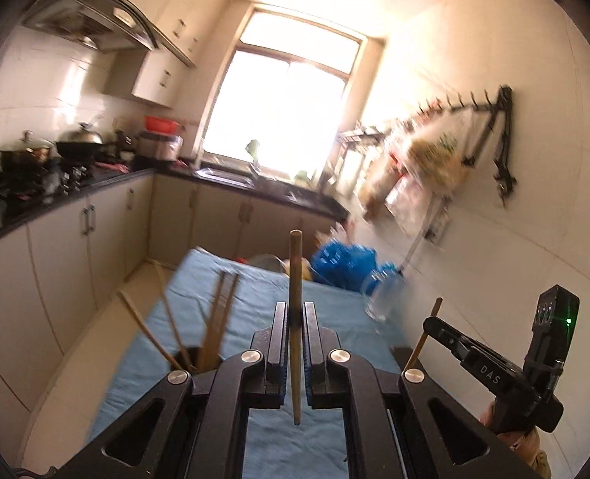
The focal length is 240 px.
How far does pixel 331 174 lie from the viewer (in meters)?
2.015

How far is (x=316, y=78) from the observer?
1880 millimetres

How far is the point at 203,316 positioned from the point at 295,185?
1.779 m

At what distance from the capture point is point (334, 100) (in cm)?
196.2

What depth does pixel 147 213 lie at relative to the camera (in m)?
1.482

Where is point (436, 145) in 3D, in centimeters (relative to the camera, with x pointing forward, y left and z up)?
(64.4, -46.6, 31.7)

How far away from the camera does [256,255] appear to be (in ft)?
5.734

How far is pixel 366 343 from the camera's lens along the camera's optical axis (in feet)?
1.896

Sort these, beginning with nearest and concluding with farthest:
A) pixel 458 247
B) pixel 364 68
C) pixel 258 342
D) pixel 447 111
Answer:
pixel 258 342
pixel 458 247
pixel 447 111
pixel 364 68

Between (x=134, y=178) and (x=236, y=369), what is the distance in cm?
149.0

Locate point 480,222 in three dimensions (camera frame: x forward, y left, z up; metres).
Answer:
(0.585, -0.588, 0.060)

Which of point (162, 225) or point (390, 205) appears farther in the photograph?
point (162, 225)

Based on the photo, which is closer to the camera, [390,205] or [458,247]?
[458,247]

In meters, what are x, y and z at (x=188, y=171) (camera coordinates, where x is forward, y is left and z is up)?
(1.569, 0.777, 0.502)

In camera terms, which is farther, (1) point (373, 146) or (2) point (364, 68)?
(2) point (364, 68)

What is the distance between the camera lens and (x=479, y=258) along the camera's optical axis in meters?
0.563

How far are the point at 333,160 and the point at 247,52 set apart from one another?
1385mm

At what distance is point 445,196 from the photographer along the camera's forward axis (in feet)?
2.506

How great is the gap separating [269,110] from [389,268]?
5.802 ft

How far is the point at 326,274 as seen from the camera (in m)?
1.043

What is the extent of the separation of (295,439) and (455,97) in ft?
4.131

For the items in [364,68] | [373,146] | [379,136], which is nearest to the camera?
[379,136]

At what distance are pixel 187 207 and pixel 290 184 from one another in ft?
3.072
